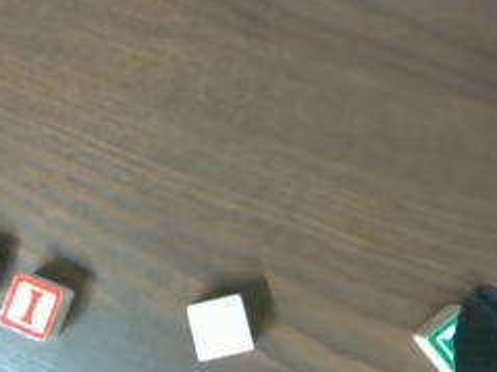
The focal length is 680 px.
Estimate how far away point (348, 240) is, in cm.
40.3
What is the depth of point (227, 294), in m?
0.402
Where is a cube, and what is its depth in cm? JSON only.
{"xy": [36, 306], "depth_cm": 38.4}
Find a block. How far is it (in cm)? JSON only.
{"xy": [221, 325], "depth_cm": 36.9}
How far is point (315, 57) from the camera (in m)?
0.436
